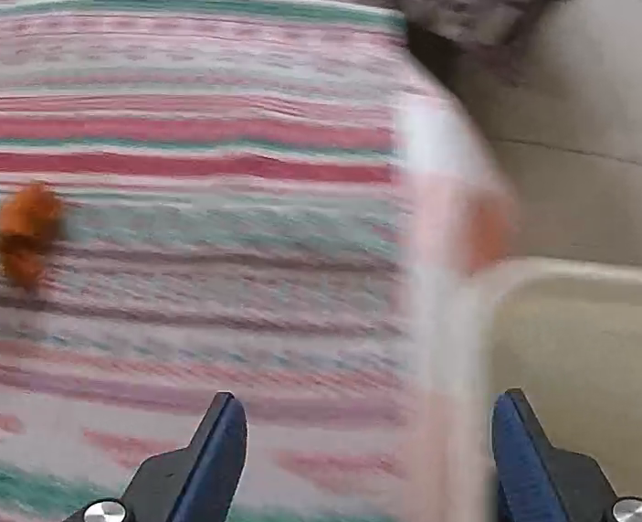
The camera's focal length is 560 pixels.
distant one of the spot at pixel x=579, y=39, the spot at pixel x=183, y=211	spot at pixel x=579, y=39
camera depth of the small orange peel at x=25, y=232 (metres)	0.223
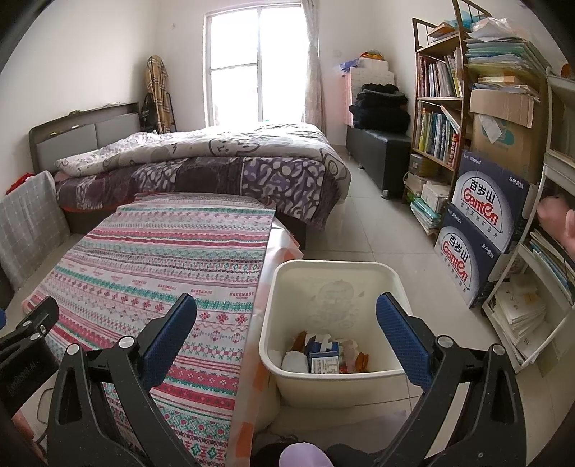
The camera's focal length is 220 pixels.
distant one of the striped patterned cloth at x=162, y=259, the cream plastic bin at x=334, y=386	striped patterned cloth
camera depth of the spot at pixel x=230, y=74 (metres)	2.225
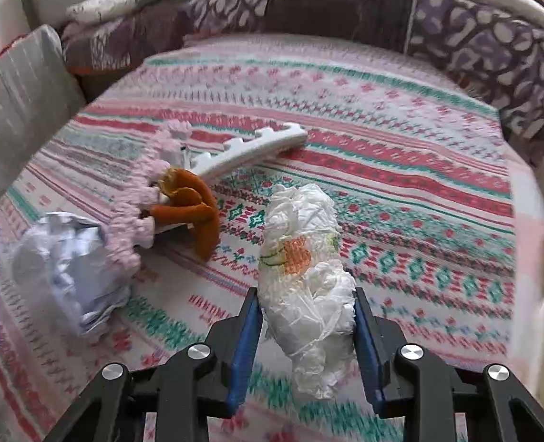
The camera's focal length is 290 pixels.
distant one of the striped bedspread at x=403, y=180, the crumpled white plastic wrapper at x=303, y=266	striped bedspread
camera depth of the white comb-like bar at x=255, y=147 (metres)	0.218
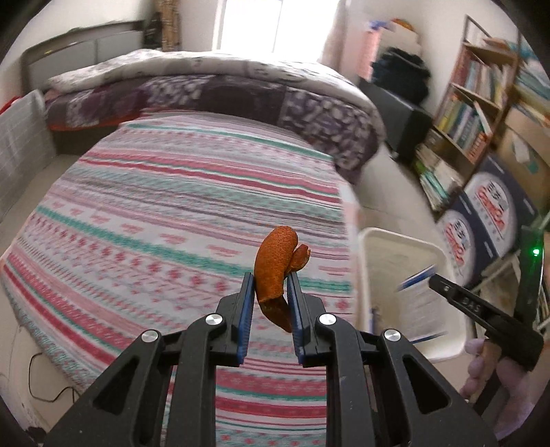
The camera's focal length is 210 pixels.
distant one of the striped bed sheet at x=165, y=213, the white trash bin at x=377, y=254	white trash bin
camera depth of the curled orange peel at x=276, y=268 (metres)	0.105
